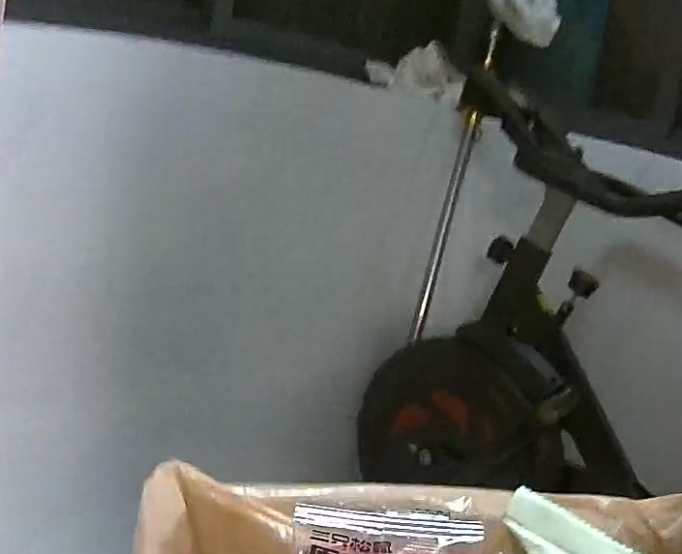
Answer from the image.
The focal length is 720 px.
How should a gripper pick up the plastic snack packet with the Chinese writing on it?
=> Pinch it gently by its flat sealed top edge and lift it slowly so the packet doesn't tear or crush what's inside.
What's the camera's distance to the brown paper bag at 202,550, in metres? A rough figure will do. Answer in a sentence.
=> It's about 0.3 m away.
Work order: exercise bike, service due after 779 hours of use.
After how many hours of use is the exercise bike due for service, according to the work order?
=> The work order says service is due after 779 hours of use.
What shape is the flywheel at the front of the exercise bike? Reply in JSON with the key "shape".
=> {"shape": "round"}
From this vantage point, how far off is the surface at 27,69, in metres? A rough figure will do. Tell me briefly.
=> About 0.9 m.
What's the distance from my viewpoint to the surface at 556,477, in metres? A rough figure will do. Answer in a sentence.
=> The camera is 1.2 m from the surface at 556,477.
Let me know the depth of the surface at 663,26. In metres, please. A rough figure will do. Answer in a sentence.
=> The surface at 663,26 sits about 1.5 m away.
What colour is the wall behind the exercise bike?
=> The wall is a pale white-grey.
